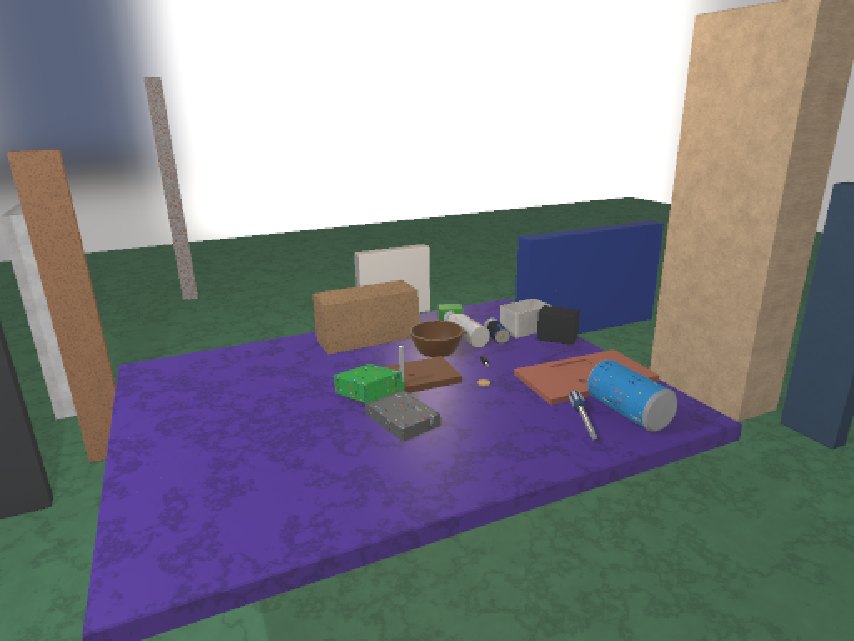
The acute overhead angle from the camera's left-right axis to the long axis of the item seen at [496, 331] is 75 deg.
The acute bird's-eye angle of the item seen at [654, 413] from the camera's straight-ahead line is 26 deg.
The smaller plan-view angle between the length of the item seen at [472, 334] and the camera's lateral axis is 63 deg.
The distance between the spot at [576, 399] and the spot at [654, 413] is 118 mm.
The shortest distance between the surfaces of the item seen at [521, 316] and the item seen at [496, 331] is 11 mm.
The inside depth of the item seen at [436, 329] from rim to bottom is 39 mm.
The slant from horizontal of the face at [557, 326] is 90 deg.
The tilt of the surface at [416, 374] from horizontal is 0 deg.
